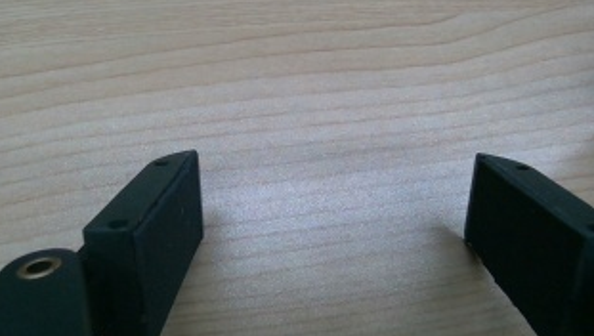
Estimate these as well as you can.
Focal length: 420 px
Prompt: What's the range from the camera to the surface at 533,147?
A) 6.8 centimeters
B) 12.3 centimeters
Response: B

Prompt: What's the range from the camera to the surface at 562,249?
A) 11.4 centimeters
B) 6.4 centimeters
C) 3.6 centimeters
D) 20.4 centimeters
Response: B

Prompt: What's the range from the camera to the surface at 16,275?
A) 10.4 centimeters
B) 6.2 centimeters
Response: B

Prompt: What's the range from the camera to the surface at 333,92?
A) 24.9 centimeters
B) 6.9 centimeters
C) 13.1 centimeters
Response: C

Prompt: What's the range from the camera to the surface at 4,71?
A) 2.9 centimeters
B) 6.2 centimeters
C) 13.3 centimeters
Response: C

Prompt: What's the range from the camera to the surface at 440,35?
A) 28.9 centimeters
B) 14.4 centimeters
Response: B

